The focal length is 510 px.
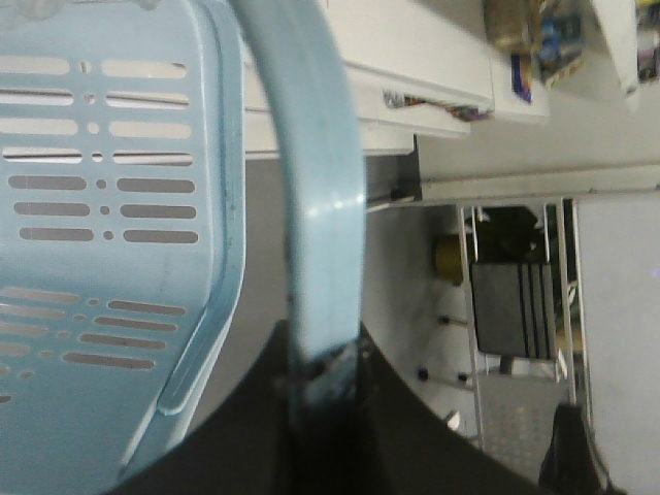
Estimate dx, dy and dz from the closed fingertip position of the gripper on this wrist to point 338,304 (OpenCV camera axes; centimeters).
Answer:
(0.3, -1.6, -3.1)

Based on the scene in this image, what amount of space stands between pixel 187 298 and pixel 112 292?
4.6cm

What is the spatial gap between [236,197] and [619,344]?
6.272 ft

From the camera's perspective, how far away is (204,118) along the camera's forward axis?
0.914 feet

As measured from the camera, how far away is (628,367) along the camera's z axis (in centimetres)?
179.0

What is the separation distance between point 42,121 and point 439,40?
823 mm

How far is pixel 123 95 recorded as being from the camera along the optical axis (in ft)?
0.917

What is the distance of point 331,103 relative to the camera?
82mm

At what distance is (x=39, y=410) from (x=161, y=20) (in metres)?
0.204

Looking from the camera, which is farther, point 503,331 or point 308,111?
point 503,331

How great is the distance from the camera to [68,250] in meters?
0.319

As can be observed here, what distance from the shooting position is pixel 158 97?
277 millimetres

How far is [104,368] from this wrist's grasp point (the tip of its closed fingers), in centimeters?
19.7

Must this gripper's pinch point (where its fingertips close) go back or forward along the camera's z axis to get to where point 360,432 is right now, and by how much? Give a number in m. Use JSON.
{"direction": "back", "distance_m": 0.045}

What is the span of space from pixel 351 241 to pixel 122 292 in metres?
0.265

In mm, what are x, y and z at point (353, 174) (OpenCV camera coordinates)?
(6, -8, 83)

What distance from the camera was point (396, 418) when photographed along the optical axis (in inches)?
3.00

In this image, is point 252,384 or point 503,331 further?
point 503,331

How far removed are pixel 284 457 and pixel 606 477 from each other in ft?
1.761

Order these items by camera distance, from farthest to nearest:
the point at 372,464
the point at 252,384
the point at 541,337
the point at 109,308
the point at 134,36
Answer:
the point at 541,337 → the point at 109,308 → the point at 134,36 → the point at 252,384 → the point at 372,464

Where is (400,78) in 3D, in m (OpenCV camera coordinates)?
(0.130, -0.233, 0.805)

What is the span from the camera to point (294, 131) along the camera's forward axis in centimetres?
8.1

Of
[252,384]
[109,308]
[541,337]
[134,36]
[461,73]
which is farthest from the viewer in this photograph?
[541,337]

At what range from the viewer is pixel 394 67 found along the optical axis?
2.573 ft

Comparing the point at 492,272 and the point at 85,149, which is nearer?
the point at 85,149

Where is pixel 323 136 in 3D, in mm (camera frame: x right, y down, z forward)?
(1, -14, 81)

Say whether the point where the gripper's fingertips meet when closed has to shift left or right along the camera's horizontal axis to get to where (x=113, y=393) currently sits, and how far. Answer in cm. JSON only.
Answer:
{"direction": "left", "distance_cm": 10.4}
